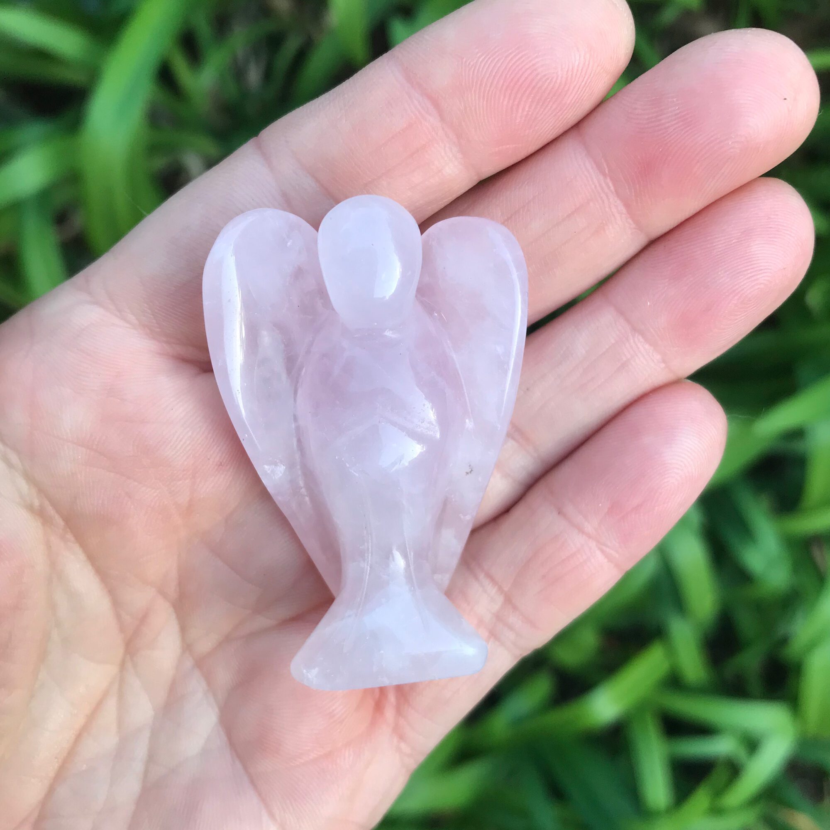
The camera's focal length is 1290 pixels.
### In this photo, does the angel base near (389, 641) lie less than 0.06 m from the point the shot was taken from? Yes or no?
No.

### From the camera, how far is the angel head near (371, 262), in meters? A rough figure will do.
Somewhere near 0.13 m.

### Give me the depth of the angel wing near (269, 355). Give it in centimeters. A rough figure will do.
14 cm, roughly.

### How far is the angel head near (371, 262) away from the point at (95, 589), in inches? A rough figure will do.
It's about 2 in.

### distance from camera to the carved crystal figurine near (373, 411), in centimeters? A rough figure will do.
I'd say 14 cm.

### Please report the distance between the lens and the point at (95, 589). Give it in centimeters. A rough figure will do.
It's 14 cm away.

